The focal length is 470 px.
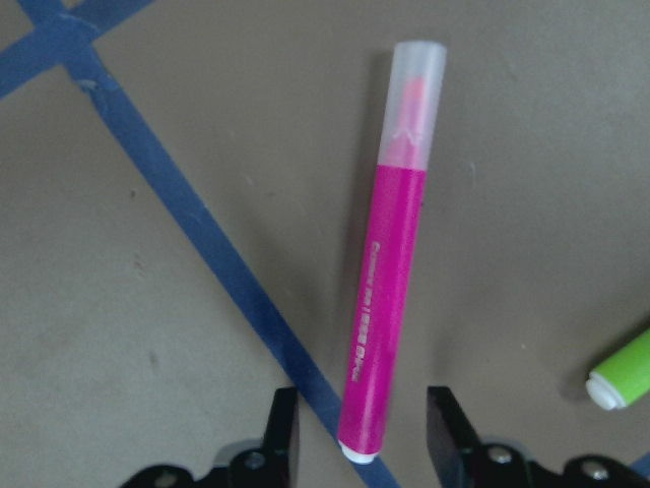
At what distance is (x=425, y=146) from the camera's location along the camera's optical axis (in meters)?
0.14

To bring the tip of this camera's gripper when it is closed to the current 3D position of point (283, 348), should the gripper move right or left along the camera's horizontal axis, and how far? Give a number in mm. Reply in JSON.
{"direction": "left", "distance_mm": 27}

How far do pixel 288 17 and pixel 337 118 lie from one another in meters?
0.03

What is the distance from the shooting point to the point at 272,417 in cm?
13.5

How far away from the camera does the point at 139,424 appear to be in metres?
0.16

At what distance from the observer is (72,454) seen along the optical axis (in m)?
0.16

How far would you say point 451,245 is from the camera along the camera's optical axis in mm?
158

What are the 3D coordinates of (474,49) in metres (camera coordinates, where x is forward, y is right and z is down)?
(0.146, 0.045, -0.060)

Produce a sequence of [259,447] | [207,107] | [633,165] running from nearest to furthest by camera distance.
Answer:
1. [259,447]
2. [207,107]
3. [633,165]

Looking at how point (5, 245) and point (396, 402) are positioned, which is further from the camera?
point (396, 402)

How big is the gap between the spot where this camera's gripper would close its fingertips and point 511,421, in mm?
59

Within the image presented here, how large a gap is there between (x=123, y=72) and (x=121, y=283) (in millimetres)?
63

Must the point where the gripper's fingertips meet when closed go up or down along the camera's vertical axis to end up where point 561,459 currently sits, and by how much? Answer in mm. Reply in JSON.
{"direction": "down", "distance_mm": 25}

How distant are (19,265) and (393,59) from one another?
0.423 ft

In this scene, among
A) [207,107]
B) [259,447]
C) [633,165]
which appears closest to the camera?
[259,447]

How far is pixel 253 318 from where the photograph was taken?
154mm

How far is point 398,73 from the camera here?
0.458 feet

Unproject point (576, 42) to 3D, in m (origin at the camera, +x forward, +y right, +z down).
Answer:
(0.149, 0.078, -0.063)

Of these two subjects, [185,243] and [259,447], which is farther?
[185,243]

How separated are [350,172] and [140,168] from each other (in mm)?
64

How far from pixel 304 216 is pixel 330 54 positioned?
0.05 metres

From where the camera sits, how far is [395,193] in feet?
0.46

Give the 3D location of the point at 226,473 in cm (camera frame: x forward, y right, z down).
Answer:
(11.8, -2.6, 5.8)

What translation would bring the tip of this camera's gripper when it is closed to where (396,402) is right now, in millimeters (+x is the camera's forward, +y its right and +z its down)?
(8, 13, -3)

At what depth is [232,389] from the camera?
15.8cm

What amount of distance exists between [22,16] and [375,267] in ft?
0.40
